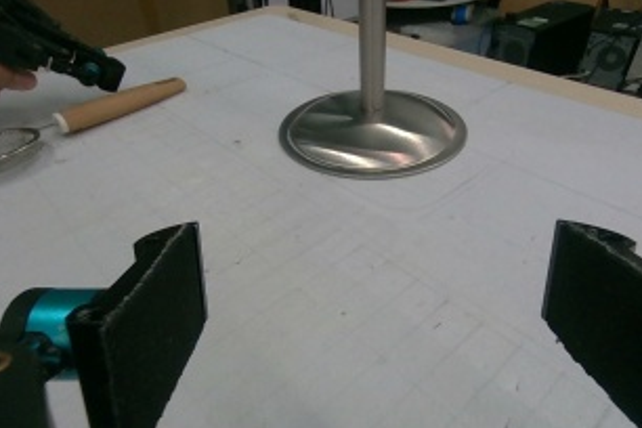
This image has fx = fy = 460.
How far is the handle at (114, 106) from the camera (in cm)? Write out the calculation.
Actual span ≈ 11.8 cm
Opposite edges: (59, 124), (183, 84)
Apparent span = √((183 - 59)² + (124 - 84)²) = 130 px
Depth = focal length · actual span / apparent span = 460 · 11.8 / 130 = 41.8 cm
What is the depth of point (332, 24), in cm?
60.2
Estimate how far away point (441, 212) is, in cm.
27.6
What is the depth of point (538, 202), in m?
0.279
